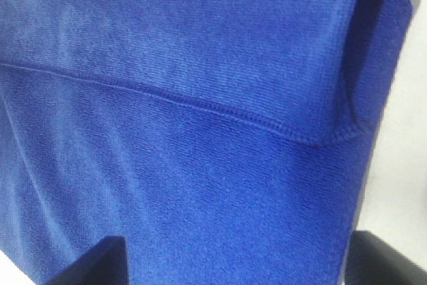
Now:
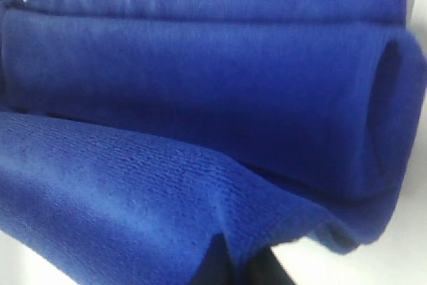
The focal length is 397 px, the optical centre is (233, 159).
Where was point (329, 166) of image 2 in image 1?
out of view
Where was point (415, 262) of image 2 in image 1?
out of view
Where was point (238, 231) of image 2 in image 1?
moved
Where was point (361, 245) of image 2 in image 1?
out of view
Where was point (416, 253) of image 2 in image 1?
out of view
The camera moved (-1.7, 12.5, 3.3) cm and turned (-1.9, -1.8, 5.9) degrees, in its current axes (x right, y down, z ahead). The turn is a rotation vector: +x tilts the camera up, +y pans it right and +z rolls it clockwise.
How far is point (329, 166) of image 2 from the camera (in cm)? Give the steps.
Same point in image 1: out of view, so can't triangulate
Depth by eye ≈ 18.8 cm
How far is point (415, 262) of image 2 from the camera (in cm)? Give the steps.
Same point in image 1: out of view, so can't triangulate
Depth by eye ≈ 17.8 cm
